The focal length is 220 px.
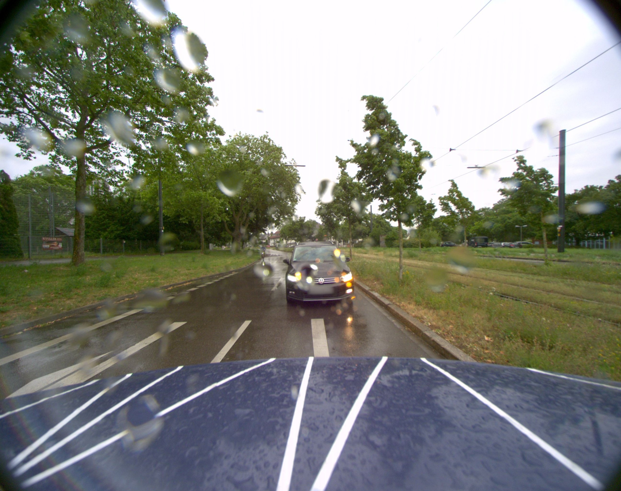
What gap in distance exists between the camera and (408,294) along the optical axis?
5576mm

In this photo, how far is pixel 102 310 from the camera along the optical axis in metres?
6.13

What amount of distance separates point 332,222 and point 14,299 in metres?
18.5

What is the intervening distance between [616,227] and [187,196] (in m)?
56.3

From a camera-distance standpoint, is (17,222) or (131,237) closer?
(17,222)

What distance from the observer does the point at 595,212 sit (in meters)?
27.3

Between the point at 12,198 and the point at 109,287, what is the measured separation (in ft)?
47.8

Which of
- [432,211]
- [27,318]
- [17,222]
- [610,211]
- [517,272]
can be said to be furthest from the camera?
[610,211]

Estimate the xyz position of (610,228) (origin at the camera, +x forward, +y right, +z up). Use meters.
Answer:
(26.50, 36.33, 2.32)

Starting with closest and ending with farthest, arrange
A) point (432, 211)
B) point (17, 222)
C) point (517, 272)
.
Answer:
point (517, 272) < point (17, 222) < point (432, 211)

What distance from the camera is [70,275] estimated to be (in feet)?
29.2

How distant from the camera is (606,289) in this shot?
709 cm

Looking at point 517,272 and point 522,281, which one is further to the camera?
point 517,272

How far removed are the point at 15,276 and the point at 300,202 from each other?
92.5 ft

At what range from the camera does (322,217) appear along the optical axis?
20.6 metres

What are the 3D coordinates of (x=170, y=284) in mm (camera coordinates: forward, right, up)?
(9189, -5955, -1558)

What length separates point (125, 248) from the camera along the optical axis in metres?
21.8

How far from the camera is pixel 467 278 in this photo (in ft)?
31.5

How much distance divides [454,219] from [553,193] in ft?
23.2

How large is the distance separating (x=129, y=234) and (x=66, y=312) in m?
20.6

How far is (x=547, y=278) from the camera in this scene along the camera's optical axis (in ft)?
30.8

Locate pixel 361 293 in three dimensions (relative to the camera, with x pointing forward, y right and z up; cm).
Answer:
(699, 160, -144)

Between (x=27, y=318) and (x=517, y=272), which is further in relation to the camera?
(x=517, y=272)
